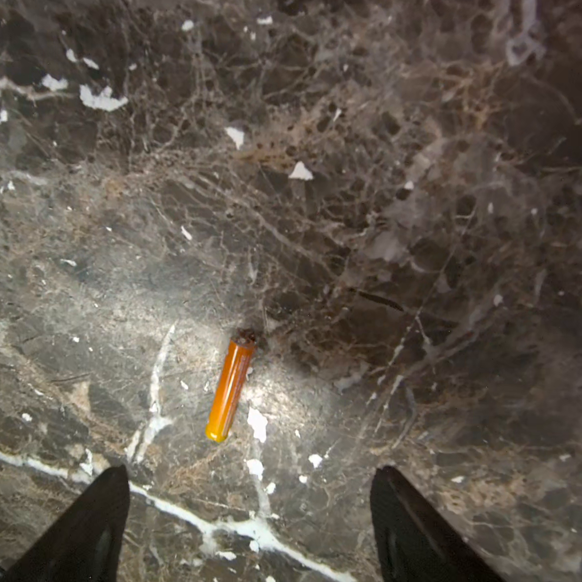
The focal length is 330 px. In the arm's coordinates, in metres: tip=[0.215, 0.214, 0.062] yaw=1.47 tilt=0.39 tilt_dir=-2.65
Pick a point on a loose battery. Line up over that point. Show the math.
Loose battery: pixel (232, 389)
Going straight down, the gripper lands at: (269, 402)
Error right in the image ≈ -0.014 m
Error up in the image ≈ 0.009 m
Image right, in the arm's axes = (cos(yaw), sin(yaw)) = (cos(1.47), sin(1.47)) = (0.101, 0.995)
Image up, in the arm's axes = (-sin(yaw), cos(yaw)) = (-0.995, 0.101)
Move = error right × image right + error up × image up = -0.014 × (0.101, 0.995) + 0.009 × (-0.995, 0.101) = (-0.010, -0.013) m
Target = tip + move = (0.215, 0.214) + (-0.010, -0.013) = (0.205, 0.201) m
Length of the move = √((-0.010)² + (-0.013)²) = 0.016 m
Lined up to begin with (within 0.02 m)? 0.016 < 0.02, so yes
